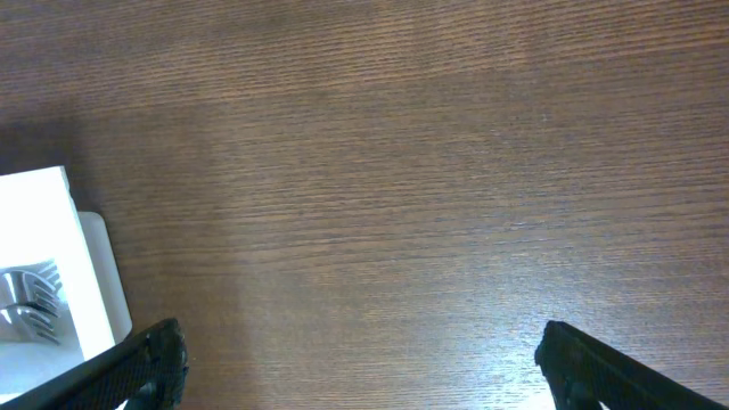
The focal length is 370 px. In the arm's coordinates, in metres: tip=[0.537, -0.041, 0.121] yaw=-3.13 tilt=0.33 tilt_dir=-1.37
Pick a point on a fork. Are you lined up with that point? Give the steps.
Fork: at (26, 326)
Where the gripper would land: (375, 239)
Gap right in the image ≈ -0.221 m
Gap up in the image ≈ -0.059 m
Image right, in the arm's axes = (cos(yaw), sin(yaw)) = (cos(-3.13), sin(-3.13)) = (-1.000, -0.012)
Image up, in the arm's axes = (-sin(yaw), cos(yaw)) = (0.012, -1.000)
Move = gap right * image right + gap up * image up = -0.221 * (-1.000, -0.012) + (-0.059) * (0.012, -1.000) = (0.220, 0.062) m
Goal = tip + move = (0.537, -0.041) + (0.220, 0.062) = (0.757, 0.021) m
Distance to move = sqrt(0.220^2 + 0.062^2) = 0.229 m
Lined up (within 0.02 m)? 0.229 >= 0.02, so no
